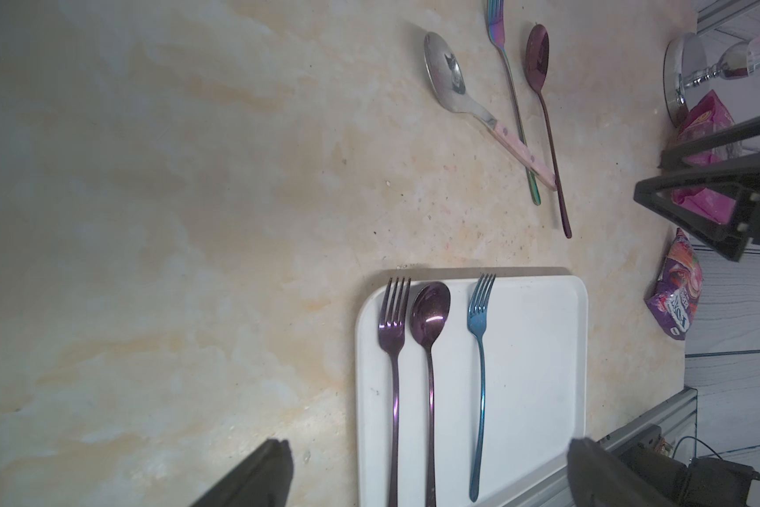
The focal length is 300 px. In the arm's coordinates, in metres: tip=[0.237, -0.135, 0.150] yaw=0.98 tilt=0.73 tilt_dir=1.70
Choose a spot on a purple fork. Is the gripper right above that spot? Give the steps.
Purple fork: pixel (493, 17)
Spot straight below the gripper: (308, 345)
Error right in the picture ≈ 0.175 m
Error up in the picture ≈ 0.278 m
Picture right, in the arm's axes = (cos(yaw), sin(yaw)) = (cos(0.98), sin(0.98)) = (0.557, 0.830)
Picture up, in the arm's axes = (-sin(yaw), cos(yaw)) = (-0.830, 0.557)
Move = error right * picture right + error up * picture up = 0.175 * (0.557, 0.830) + 0.278 * (-0.830, 0.557) = (-0.133, 0.300) m
Target = tip + move = (0.237, -0.135) + (-0.133, 0.300) = (0.104, 0.165) m
Length of the move = sqrt((-0.133)^2 + 0.300^2) = 0.328 m
Lined up (within 0.02 m)? 0.328 >= 0.02, so no
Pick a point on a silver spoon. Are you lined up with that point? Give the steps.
Silver spoon: pixel (440, 59)
Spot straight below the gripper: (308, 345)
Error right in the picture ≈ 0.106 m
Error up in the picture ≈ 0.214 m
Picture right, in the arm's axes = (cos(yaw), sin(yaw)) = (cos(0.98), sin(0.98)) = (0.557, 0.830)
Picture up, in the arm's axes = (-sin(yaw), cos(yaw)) = (-0.830, 0.557)
Move = error right * picture right + error up * picture up = 0.106 * (0.557, 0.830) + 0.214 * (-0.830, 0.557) = (-0.119, 0.207) m
Target = tip + move = (0.237, -0.135) + (-0.119, 0.207) = (0.118, 0.072) m
Length of the move = sqrt((-0.119)^2 + 0.207^2) = 0.239 m
Lined up (within 0.02 m)? 0.239 >= 0.02, so no
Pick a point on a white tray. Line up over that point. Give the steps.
White tray: pixel (534, 339)
Spot straight below the gripper: (308, 345)
Error right in the picture ≈ 0.241 m
Error up in the picture ≈ -0.026 m (measured parallel to the ground, though from here the point appears above the landing spot)
Picture right, in the arm's axes = (cos(yaw), sin(yaw)) = (cos(0.98), sin(0.98)) = (0.557, 0.830)
Picture up, in the arm's axes = (-sin(yaw), cos(yaw)) = (-0.830, 0.557)
Move = error right * picture right + error up * picture up = 0.241 * (0.557, 0.830) + (-0.026) * (-0.830, 0.557) = (0.156, 0.186) m
Target = tip + move = (0.237, -0.135) + (0.156, 0.186) = (0.393, 0.051) m
Length of the move = sqrt(0.156^2 + 0.186^2) = 0.243 m
Lined up already (within 0.02 m)? 0.243 >= 0.02, so no
